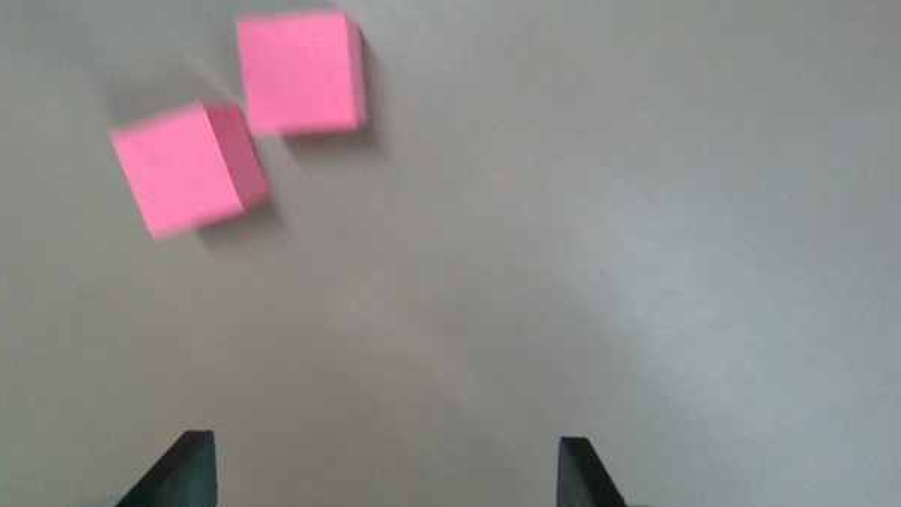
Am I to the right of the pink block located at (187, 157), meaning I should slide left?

Yep

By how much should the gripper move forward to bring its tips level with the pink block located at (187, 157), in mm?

About 175 millimetres along the axis.

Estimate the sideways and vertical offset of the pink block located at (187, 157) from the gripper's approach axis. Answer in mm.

It's 125 millimetres to the left and 98 millimetres up in the gripper's frame.

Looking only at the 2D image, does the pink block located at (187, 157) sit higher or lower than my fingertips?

The pink block located at (187, 157) is higher in the 2D image.

